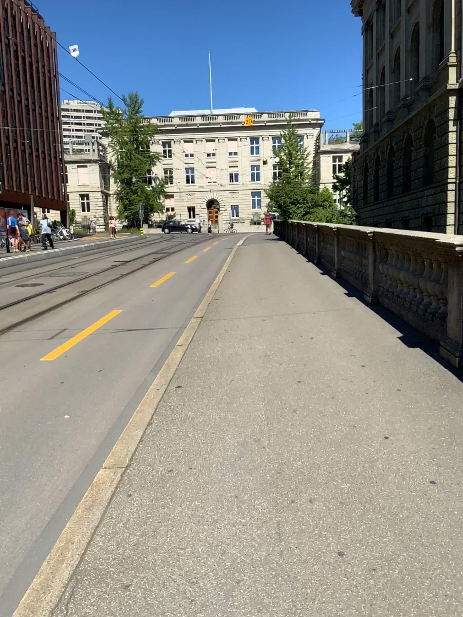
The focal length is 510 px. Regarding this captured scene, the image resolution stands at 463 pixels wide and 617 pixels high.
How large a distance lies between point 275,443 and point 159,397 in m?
1.27

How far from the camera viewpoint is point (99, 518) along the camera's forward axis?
97.2 inches

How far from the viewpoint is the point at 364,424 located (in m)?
3.30

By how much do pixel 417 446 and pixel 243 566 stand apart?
1385mm

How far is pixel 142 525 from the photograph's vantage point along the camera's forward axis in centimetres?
237

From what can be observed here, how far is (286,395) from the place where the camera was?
3871 mm

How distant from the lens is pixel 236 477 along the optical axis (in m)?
2.76

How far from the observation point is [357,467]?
9.10 ft

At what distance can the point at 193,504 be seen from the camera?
99.4 inches

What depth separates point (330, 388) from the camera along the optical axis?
12.9 feet

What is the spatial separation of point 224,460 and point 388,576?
1.19 meters

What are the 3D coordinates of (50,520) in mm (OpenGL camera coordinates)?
(-902, -1062, -2553)

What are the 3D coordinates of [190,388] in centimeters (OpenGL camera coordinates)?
(-34, -66, -420)

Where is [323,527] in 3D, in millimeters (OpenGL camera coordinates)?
(401, -978, -2273)

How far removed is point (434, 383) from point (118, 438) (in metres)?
2.39

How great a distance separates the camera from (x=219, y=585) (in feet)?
6.45

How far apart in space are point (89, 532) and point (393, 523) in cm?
137
